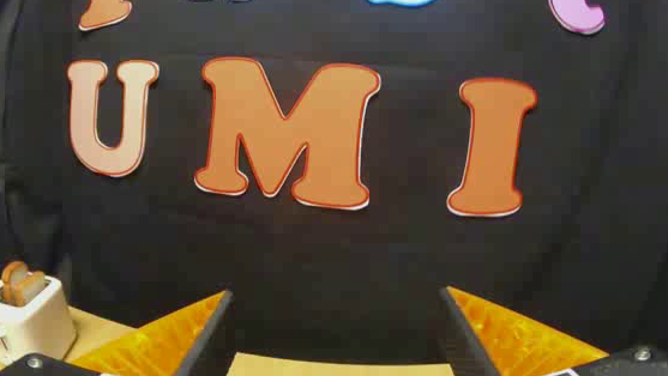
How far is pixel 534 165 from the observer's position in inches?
28.75

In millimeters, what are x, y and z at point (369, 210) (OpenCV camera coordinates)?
(71, 51, 774)

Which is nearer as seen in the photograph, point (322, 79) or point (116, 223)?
point (322, 79)

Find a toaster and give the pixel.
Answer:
(23,319)

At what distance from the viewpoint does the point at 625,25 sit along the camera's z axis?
65.3cm

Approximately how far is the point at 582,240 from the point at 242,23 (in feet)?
3.018

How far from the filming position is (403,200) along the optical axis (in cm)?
76.5

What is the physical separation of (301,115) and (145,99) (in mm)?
365

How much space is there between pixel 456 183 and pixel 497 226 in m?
0.139

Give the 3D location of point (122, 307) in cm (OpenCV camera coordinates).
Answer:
(-54.4, 37.8, 88.1)

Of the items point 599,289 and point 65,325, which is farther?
point 599,289

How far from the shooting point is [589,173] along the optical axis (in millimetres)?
720

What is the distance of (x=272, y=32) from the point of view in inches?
29.05

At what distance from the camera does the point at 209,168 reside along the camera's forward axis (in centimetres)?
79.4

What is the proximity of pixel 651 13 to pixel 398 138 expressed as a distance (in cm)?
76.2

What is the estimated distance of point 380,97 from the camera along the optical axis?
0.738 m

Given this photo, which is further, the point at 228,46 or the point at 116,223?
the point at 116,223

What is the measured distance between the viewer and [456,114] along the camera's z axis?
2.393 ft
